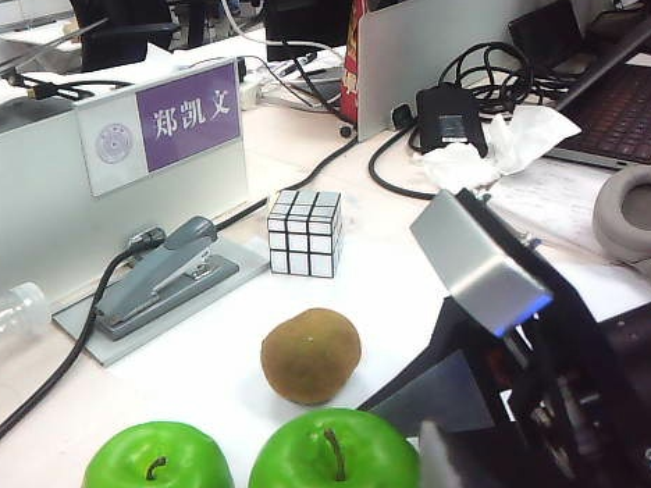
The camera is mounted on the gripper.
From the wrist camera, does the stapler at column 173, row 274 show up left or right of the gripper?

left

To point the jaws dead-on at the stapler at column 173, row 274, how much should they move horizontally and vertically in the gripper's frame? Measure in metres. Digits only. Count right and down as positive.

-0.047, 0.248

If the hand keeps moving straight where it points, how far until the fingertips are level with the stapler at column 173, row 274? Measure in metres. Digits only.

0.360

